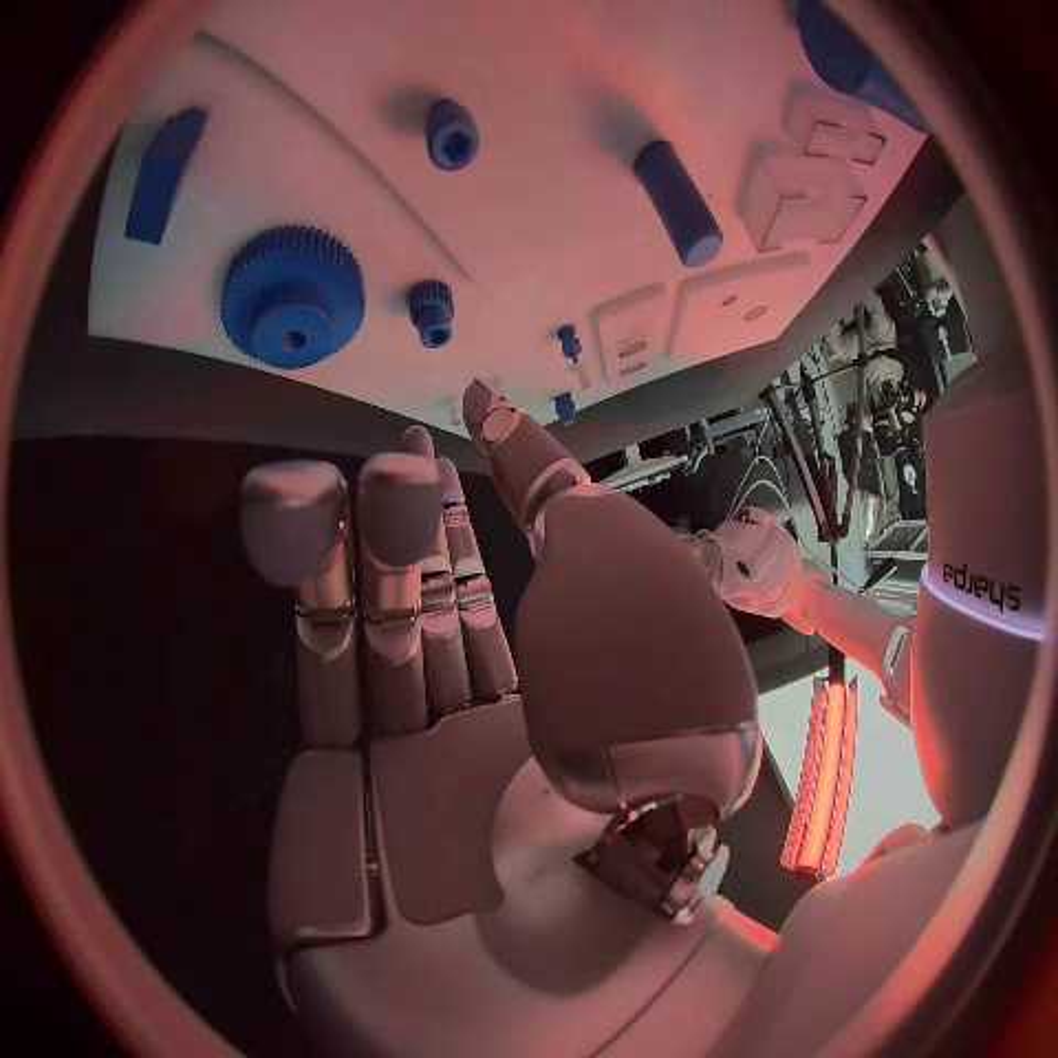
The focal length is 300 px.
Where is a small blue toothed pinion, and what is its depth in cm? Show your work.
Position in the image: (433, 311)
Opposite edges: (430, 283), (430, 347)
Size in the image = 347 − 283 = 64 px
True size ≈ 2.5 cm
Distance = focal length × true size / size in the image = 300 × 2.5 / 64 = 11.7 cm
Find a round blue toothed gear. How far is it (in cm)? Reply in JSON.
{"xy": [292, 294], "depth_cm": 7.5}
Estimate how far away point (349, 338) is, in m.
0.112
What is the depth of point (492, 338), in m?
0.174
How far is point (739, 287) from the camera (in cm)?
14.9
